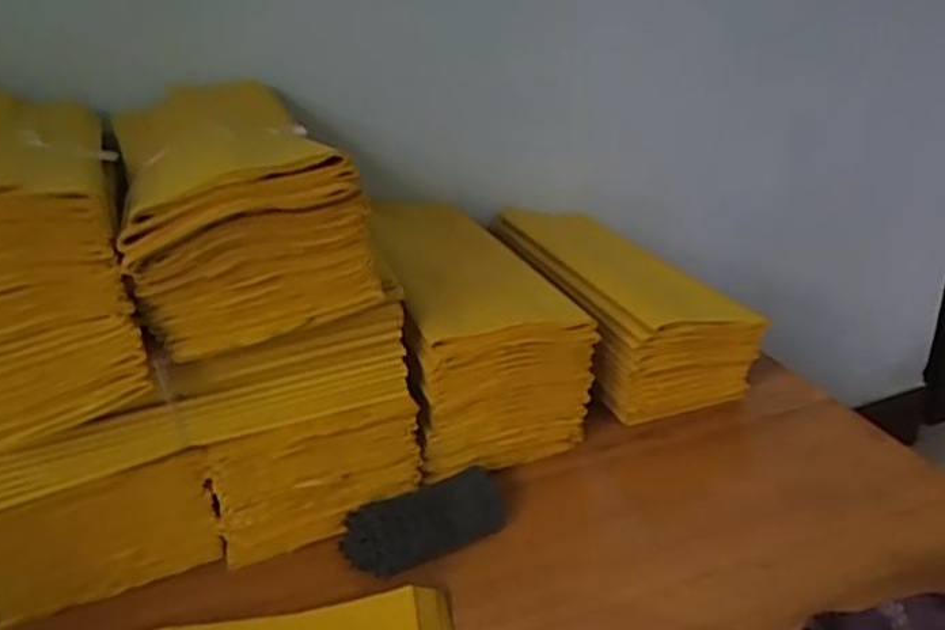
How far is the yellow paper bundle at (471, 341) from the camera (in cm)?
69.1
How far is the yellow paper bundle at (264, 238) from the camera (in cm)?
51.9
